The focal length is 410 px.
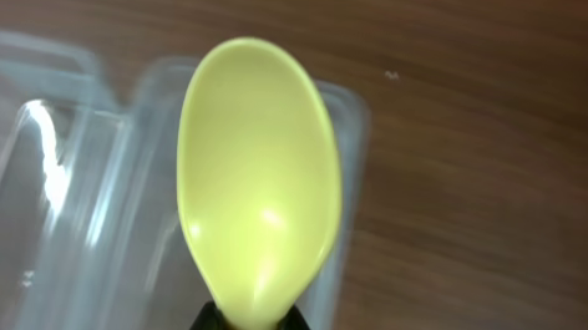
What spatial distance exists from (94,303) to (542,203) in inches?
13.70

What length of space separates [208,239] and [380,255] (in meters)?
0.241

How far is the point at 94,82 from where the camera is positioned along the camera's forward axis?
1.088 ft

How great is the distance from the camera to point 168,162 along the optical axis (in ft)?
1.045

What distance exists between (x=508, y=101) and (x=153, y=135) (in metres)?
0.284

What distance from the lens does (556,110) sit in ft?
1.101

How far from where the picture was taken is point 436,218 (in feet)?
1.035

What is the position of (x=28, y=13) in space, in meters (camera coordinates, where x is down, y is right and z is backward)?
(-0.139, -0.242, -0.345)

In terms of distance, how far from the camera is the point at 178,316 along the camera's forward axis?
0.965 ft

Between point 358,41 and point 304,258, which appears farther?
point 358,41

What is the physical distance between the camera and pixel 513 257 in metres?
0.311

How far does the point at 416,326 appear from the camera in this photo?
0.980ft

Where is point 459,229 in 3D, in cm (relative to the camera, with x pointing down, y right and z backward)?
(4.8, 12.2, -31.4)

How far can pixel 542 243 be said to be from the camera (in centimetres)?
31.4

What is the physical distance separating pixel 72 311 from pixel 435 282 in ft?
0.903

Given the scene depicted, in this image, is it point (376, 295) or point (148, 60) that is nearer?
point (376, 295)

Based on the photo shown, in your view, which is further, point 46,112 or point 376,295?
point 46,112

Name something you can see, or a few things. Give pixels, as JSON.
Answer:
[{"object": "yellow spoon", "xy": [257, 201]}]
